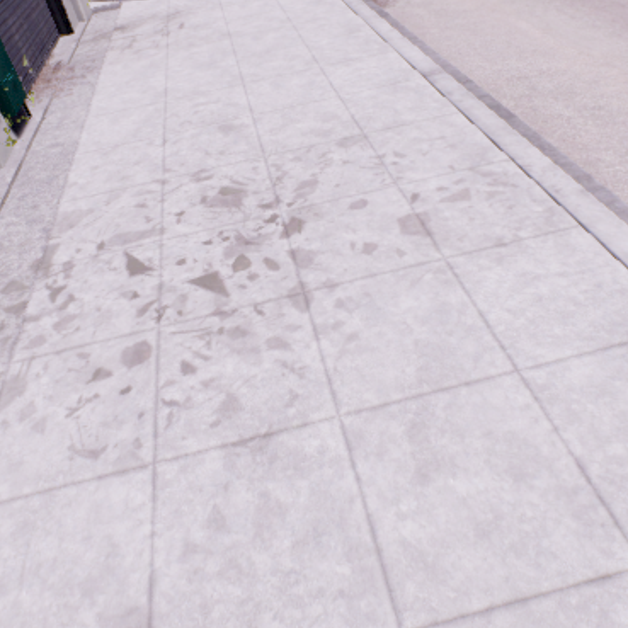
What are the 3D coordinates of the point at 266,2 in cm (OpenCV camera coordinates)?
(-108, -705, 1134)

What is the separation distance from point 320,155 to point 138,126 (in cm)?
305

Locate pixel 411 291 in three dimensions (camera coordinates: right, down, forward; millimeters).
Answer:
(784, -214, 4498)

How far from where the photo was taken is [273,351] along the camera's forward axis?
4253 mm

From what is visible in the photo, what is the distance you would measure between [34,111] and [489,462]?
896 centimetres

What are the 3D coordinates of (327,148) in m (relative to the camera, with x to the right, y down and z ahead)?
(0.16, -2.01, 6.32)

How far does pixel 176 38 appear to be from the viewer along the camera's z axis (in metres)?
10.3

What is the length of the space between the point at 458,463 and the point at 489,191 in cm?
292

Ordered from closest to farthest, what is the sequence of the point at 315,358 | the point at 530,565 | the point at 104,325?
the point at 530,565 < the point at 315,358 < the point at 104,325

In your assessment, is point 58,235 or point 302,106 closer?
point 58,235

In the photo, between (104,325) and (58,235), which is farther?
(58,235)

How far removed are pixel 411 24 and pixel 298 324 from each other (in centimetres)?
800

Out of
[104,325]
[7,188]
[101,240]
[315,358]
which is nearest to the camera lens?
[315,358]

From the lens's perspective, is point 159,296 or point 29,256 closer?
point 159,296

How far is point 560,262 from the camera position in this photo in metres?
4.50

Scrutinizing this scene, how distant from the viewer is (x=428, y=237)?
4.95 meters

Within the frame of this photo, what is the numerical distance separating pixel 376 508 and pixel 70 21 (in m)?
13.4

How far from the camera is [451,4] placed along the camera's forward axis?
10.3m

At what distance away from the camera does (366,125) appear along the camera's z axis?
6.61m

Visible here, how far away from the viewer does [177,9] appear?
11988 millimetres

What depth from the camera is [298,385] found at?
4004mm

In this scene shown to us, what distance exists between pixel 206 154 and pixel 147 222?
1.45 m

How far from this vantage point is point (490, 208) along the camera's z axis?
5.12m
